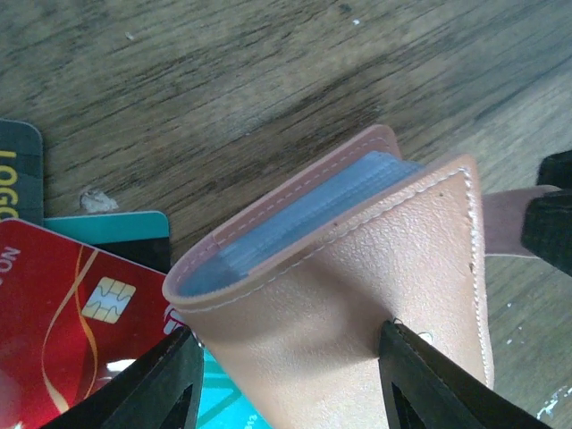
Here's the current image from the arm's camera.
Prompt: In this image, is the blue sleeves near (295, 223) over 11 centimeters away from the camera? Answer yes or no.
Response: no

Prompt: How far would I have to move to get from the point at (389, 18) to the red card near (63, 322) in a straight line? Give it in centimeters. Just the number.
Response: 11

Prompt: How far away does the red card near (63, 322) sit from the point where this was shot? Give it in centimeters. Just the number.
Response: 8

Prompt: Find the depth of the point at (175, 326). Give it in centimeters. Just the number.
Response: 9

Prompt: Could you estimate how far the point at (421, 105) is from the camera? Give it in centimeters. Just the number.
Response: 10

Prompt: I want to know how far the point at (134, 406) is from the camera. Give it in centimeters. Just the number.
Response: 6

